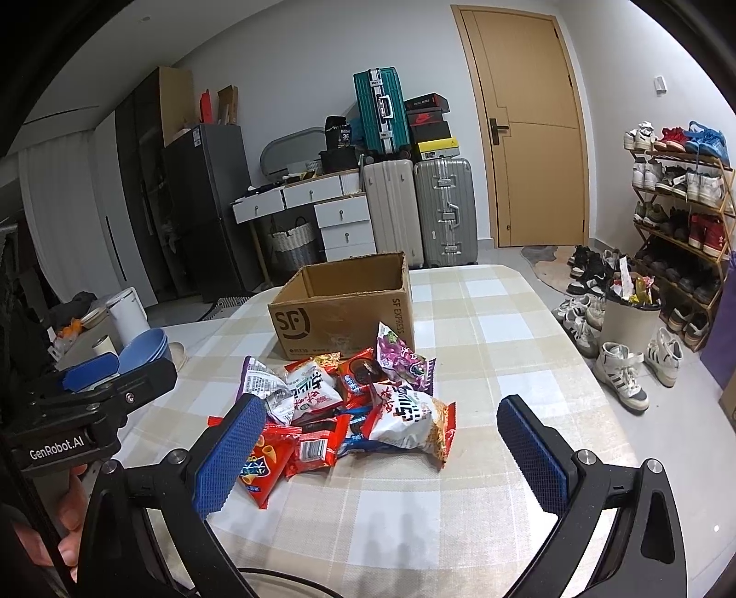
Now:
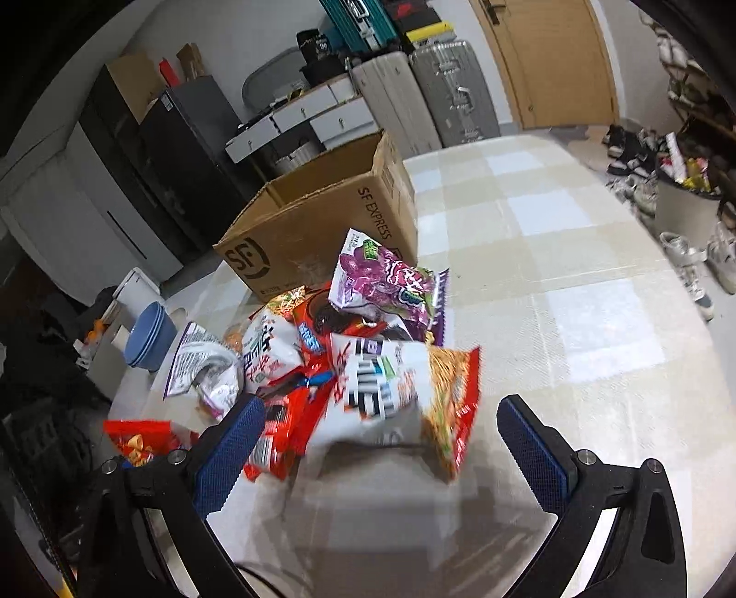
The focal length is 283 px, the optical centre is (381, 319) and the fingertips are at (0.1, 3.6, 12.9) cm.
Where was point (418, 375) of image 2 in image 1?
[428, 405]
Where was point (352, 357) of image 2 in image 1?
[393, 392]
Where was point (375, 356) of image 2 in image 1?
[404, 394]
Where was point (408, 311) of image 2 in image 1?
[413, 378]
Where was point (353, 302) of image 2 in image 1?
[388, 366]
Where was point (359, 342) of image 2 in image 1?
[393, 387]
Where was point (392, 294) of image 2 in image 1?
[407, 366]
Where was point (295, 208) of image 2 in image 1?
[347, 299]
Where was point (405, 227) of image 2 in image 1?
[412, 328]
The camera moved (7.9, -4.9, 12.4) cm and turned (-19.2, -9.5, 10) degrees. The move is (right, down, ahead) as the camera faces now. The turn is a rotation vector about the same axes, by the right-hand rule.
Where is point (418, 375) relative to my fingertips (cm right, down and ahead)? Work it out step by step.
Same point in image 1: (428, 405)
Lens distortion: small
Corrected for the turn = (428, 405) rotated by (19.2, 9.5, -10) degrees = (482, 296)
Shift in y = 296 - 375 = -79 px
Pixels from centre = 296 - 319 = -23 px
Depth = (focal length * move down - pixels from centre * move ahead) / shift = (283 * (-4.9) - (-23) * 12.4) / (-79) = (-1386.7 - (-285.2)) / (-79) = -1101.5 / (-79) = 13.9 cm
Right of the camera = (x - centre x) * depth / focal length = (418 - 381) * 13.9 / 283 = 1.8 cm
Down from the camera = (y - centre y) * depth / focal length = (375 - 319) * 13.9 / 283 = 2.8 cm
Offset = (right, down, depth) - fingertips = (1.8, 2.8, 13.9) - (0.1, 3.6, 12.9) = (1.7, -0.8, 1.0) cm
Between the fingers? maybe
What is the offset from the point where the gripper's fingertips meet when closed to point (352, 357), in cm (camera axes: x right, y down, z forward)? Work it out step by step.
Same point in image 1: (393, 392)
Lens distortion: small
Corrected for the turn = (393, 392) rotated by (19.2, 9.5, -10) degrees = (444, 289)
Shift in x = 444 - 352 = 92 px
Pixels from centre = 444 - 381 = 63 px
Depth = (focal length * move right - pixels from centre * move ahead) / shift = (283 * 7.9 - 63 * 12.4) / 92 = (2235.7 - 781.2) / 92 = 1454.5 / 92 = 15.8 cm
Right of the camera = (x - centre x) * depth / focal length = (352 - 381) * 15.8 / 283 = -1.6 cm
Down from the camera = (y - centre y) * depth / focal length = (357 - 319) * 15.8 / 283 = 2.1 cm
Offset = (right, down, depth) - fingertips = (-1.6, 2.1, 15.8) - (0.1, 3.6, 12.9) = (-1.7, -1.5, 2.9) cm
Between the fingers? no
